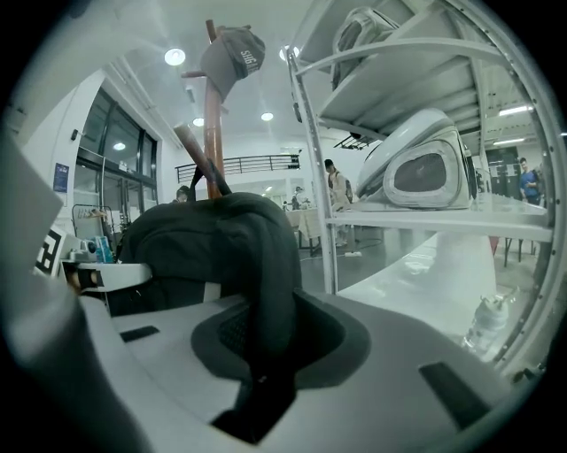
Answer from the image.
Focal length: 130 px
Query: At what distance from the camera does pixel <314, 173> appear?
Result: 46.5 centimetres
Query: At what distance from the camera does pixel <246, 168> appear?
Result: 539.9 centimetres
Query: At what distance from the camera does pixel <311, 271> appear?
Result: 160.3 centimetres
Query: At what distance from the camera does pixel <205, 118> appear?
Result: 18.1 centimetres
